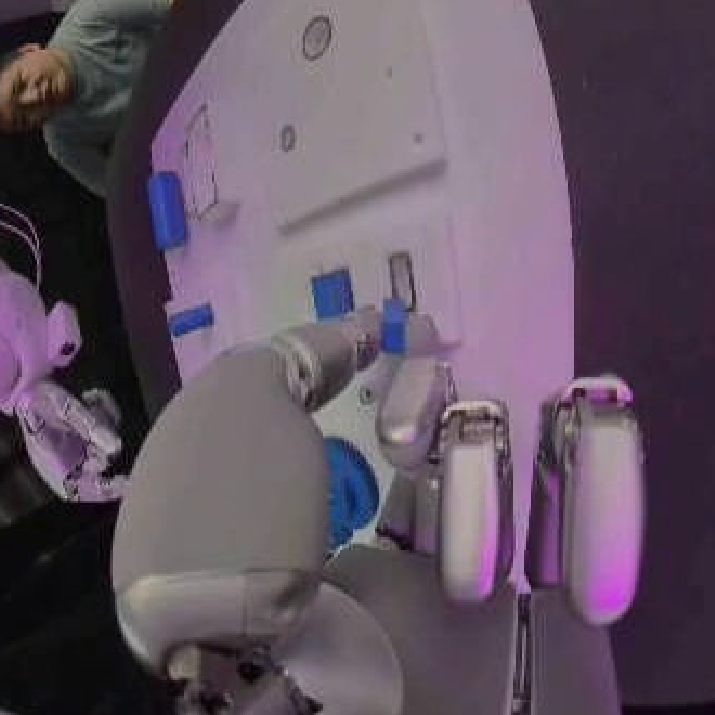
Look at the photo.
Query: the point at [505, 252] or the point at [332, 250] nearer to camera
[A] the point at [505, 252]
[B] the point at [332, 250]
Result: [A] the point at [505, 252]
Query: the point at [540, 111] or the point at [328, 79] nearer to camera
[A] the point at [540, 111]
[B] the point at [328, 79]
Result: [A] the point at [540, 111]
Query: the point at [226, 326] or the point at [302, 308] nearer to camera
[A] the point at [226, 326]
[B] the point at [302, 308]
Result: [B] the point at [302, 308]
